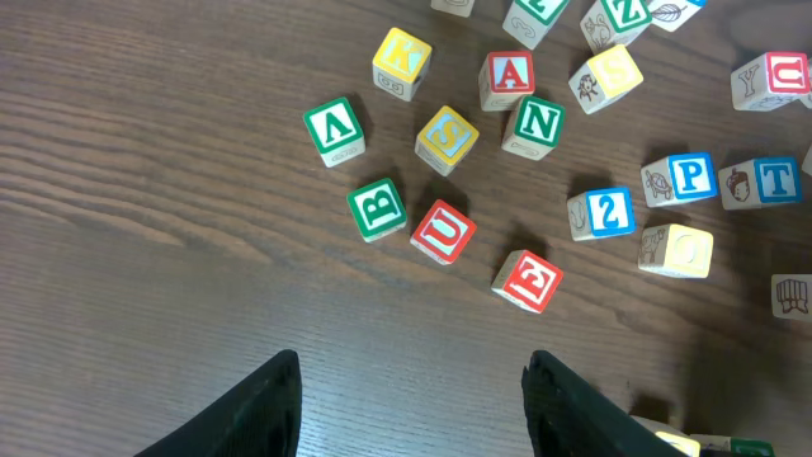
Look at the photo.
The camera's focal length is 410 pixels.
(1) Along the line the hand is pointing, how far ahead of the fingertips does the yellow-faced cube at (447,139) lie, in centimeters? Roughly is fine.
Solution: Around 19 centimeters
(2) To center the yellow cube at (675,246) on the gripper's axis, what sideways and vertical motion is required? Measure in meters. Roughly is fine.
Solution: Right 0.17 meters and down 0.05 meters
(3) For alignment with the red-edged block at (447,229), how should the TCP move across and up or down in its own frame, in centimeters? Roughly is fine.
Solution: Right 2 centimeters and down 4 centimeters
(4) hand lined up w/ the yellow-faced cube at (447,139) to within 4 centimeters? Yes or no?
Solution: Yes
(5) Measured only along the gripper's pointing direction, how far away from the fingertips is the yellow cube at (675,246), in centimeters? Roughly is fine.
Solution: Around 16 centimeters
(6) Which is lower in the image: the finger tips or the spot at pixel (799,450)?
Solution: The spot at pixel (799,450)
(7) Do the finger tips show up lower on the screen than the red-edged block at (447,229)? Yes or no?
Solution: Yes
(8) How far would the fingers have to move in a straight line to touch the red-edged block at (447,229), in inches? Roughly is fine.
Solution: Around 7 inches
